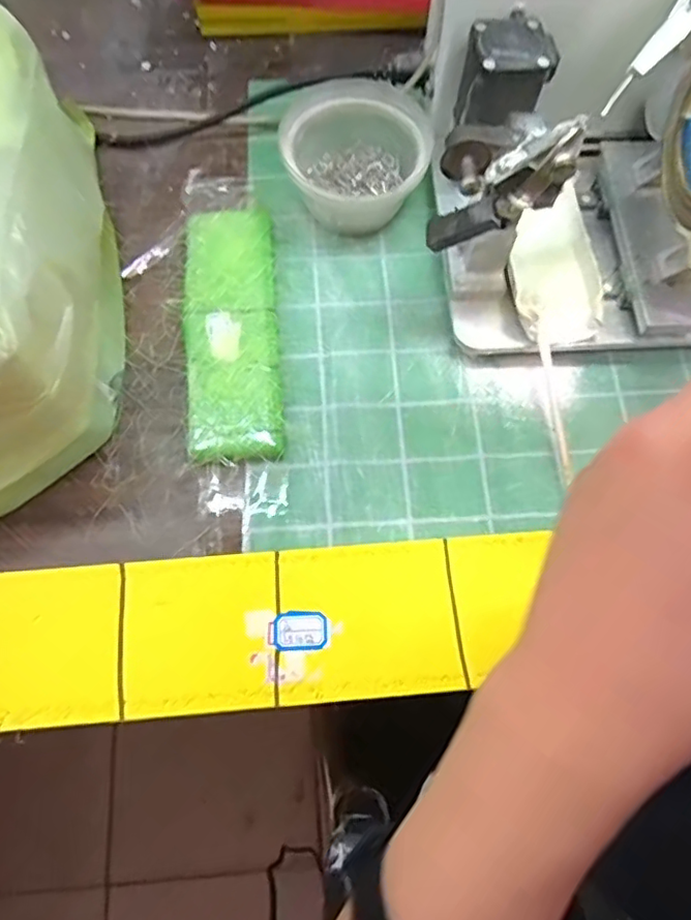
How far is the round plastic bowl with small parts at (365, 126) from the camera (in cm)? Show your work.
Edges: (353, 80), (354, 236)
Physical size ~ 10.9 cm
Size in pixels = sqrt((354 - 353)**2 + (236 - 80)**2) = 156 px
Focal length ~ 610 px
Depth = focal length * physical size / size in pixels = 610 * 10.9 / 156 = 42.6 cm
